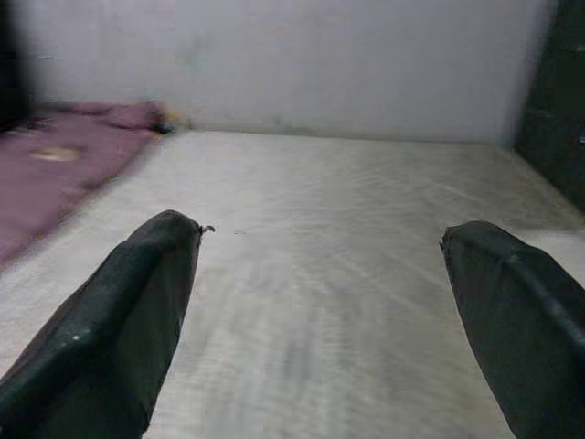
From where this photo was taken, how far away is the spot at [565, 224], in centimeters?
about 84.4 centimeters
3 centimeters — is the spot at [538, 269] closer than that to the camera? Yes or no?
no
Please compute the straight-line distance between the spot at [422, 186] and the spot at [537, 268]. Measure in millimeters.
about 991 millimeters
